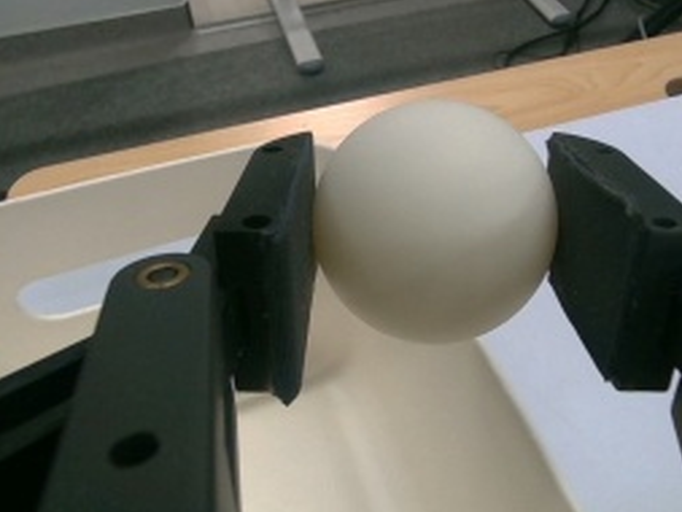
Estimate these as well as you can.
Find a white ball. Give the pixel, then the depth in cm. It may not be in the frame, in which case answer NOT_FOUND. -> (435, 219), 9.7 cm
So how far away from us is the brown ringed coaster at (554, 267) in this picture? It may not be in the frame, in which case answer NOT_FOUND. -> NOT_FOUND
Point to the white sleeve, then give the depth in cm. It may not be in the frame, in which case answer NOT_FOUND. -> NOT_FOUND
